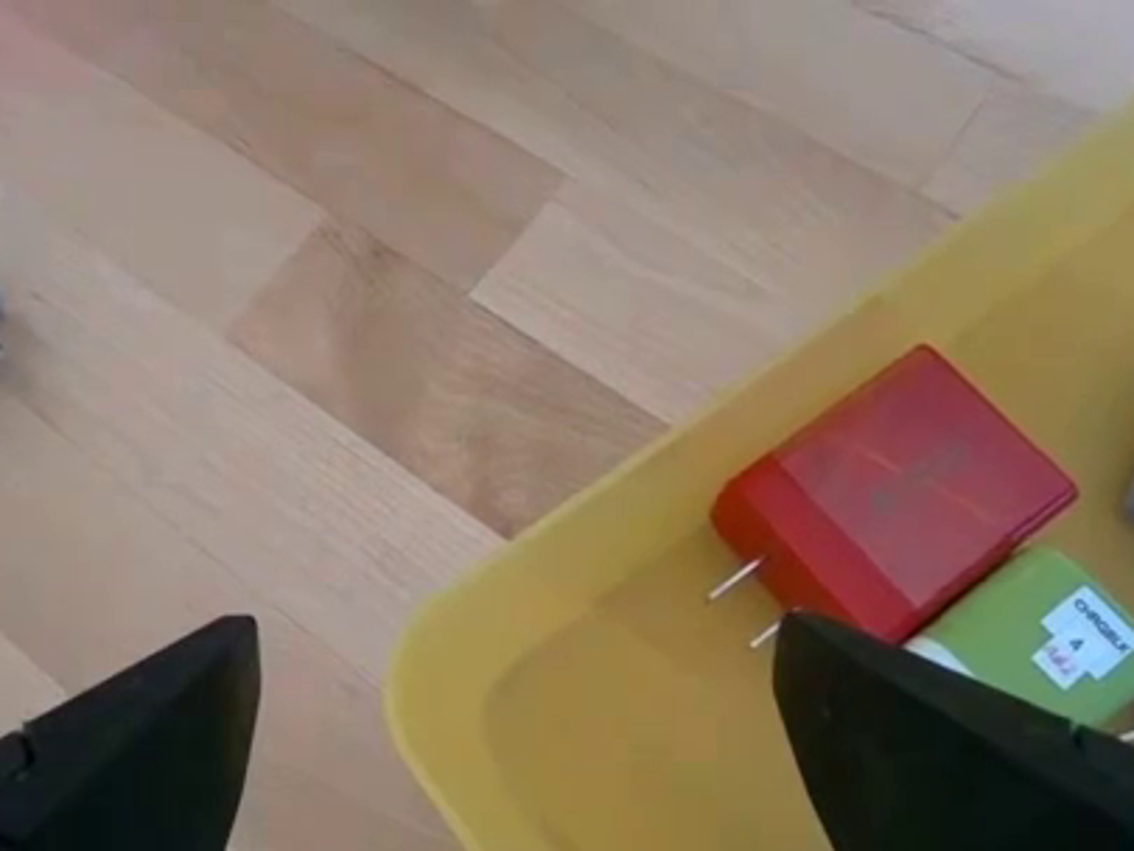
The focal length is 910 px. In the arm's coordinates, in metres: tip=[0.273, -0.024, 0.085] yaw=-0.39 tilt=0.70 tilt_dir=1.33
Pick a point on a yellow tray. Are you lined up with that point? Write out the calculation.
Yellow tray: pixel (581, 715)
Where the gripper would land if lowered vertically: (549, 733)
Gap right in the image ≈ 0.007 m
Gap up in the image ≈ 0.004 m
Image right, in the arm's axes = (cos(yaw), sin(yaw)) = (cos(-0.39), sin(-0.39)) = (0.925, -0.380)
Image up, in the arm's axes = (-sin(yaw), cos(yaw)) = (0.380, 0.925)
Move = gap right × image right + gap up × image up = 0.007 × (0.925, -0.380) + 0.004 × (0.380, 0.925) = (0.008, 0.001) m
Goal = tip + move = (0.273, -0.024) + (0.008, 0.001) = (0.281, -0.023) m
Distance to move = √(0.008² + 0.001²) = 0.008 m
Lined up (within 0.02 m)? 0.008 < 0.02, so yes
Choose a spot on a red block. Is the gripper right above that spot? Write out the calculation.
Red block: pixel (891, 502)
Where the gripper would land if lowered vertically: (549, 733)
Gap right in the image ≈ 0.070 m
Gap up in the image ≈ 0.042 m
Image right, in the arm's axes = (cos(yaw), sin(yaw)) = (cos(-0.39), sin(-0.39)) = (0.925, -0.380)
Image up, in the arm's axes = (-sin(yaw), cos(yaw)) = (0.380, 0.925)
Move = gap right × image right + gap up × image up = 0.070 × (0.925, -0.380) + 0.042 × (0.380, 0.925) = (0.081, 0.012) m
Goal = tip + move = (0.273, -0.024) + (0.081, 0.012) = (0.354, -0.012) m
Distance to move = √(0.081² + 0.012²) = 0.082 m
Lined up (within 0.02 m)? 0.082 ≥ 0.02, so no
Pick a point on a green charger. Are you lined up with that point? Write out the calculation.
Green charger: pixel (1037, 634)
Where the gripper would land if lowered vertically: (549, 733)
Gap right in the image ≈ 0.092 m
Gap up in the image ≈ 0.014 m
Image right, in the arm's axes = (cos(yaw), sin(yaw)) = (cos(-0.39), sin(-0.39)) = (0.925, -0.380)
Image up, in the arm's axes = (-sin(yaw), cos(yaw)) = (0.380, 0.925)
Move = gap right × image right + gap up × image up = 0.092 × (0.925, -0.380) + 0.014 × (0.380, 0.925) = (0.090, -0.022) m
Goal = tip + move = (0.273, -0.024) + (0.090, -0.022) = (0.363, -0.046) m
Distance to move = √(0.090² + (-0.022)²) = 0.093 m
Lined up (within 0.02 m)? 0.093 ≥ 0.02, so no
